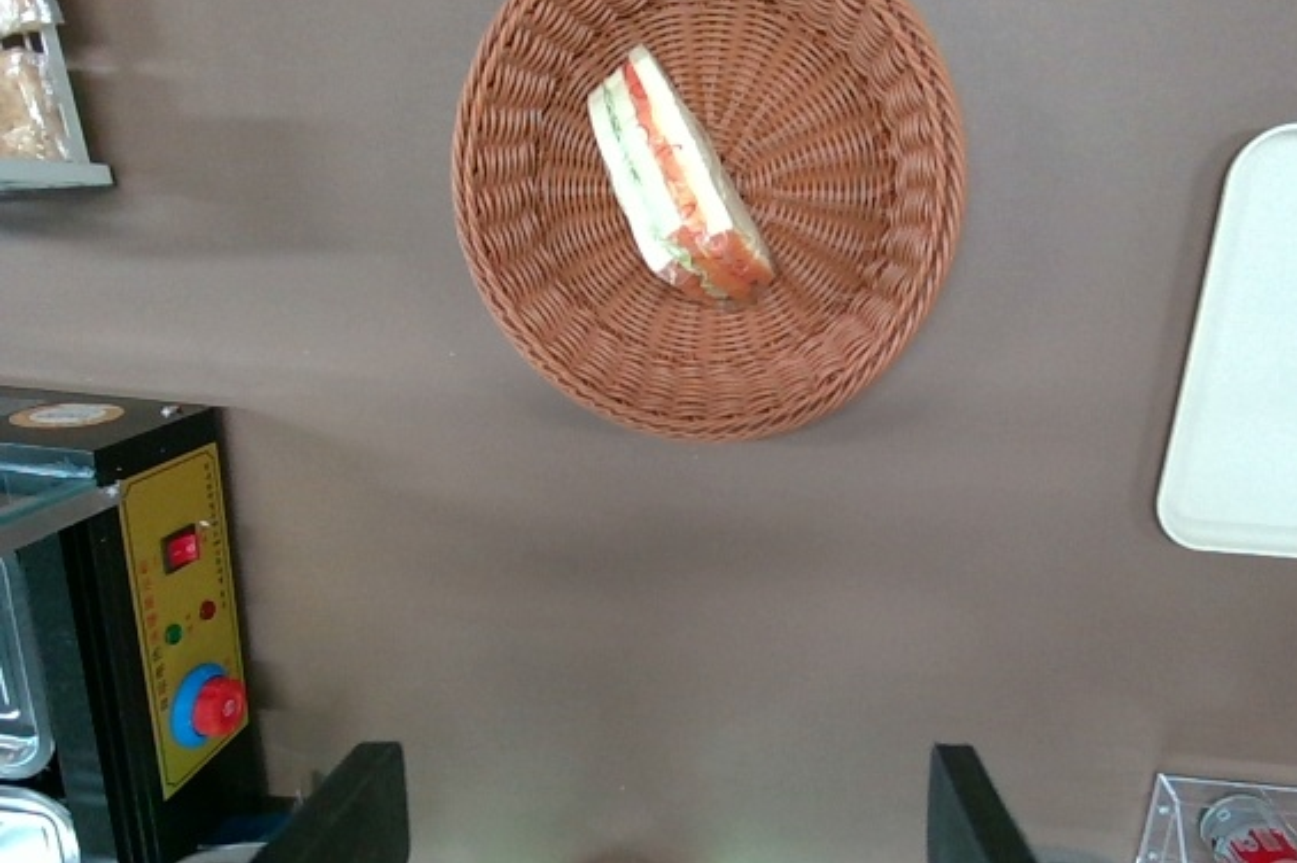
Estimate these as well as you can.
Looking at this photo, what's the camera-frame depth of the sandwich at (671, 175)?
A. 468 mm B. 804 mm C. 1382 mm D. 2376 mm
A
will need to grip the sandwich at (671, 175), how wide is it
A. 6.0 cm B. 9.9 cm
A
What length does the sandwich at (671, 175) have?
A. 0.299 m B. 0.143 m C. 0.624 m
B
